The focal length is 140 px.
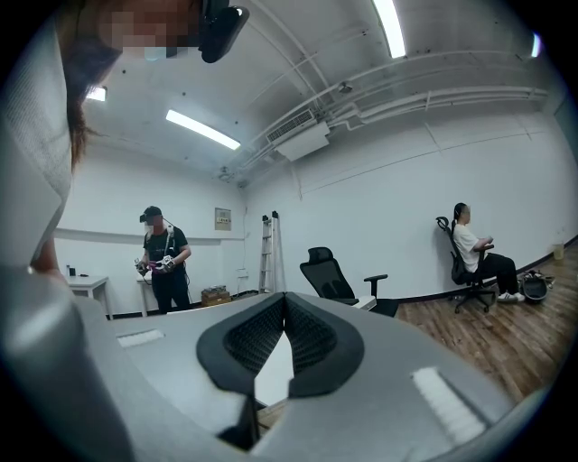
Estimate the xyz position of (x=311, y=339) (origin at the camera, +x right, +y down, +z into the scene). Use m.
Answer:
(0.017, 0.078, 0.078)

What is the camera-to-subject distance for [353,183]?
79.61 inches

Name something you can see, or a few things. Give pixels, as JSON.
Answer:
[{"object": "seated person", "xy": [474, 248]}, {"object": "standing person", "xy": [163, 257]}]

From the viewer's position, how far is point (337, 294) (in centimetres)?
118.2

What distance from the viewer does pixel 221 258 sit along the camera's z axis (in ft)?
9.382

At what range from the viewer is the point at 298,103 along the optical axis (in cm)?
183.5

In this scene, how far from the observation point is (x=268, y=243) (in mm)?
2832

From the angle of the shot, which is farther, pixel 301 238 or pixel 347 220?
pixel 301 238

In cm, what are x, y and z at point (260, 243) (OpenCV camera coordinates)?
(-59.7, 38.2, 308.8)

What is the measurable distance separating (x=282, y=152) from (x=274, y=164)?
700 millimetres

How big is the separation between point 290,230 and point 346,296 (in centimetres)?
167.6

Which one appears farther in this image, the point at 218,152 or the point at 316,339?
the point at 218,152

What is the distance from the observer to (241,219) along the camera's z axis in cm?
346.3

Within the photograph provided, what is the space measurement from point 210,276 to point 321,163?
318.5 cm

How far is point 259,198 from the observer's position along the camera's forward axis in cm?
327.7

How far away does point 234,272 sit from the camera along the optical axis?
3.018 m

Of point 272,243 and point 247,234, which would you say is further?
point 247,234

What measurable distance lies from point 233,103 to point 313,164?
178.4 centimetres
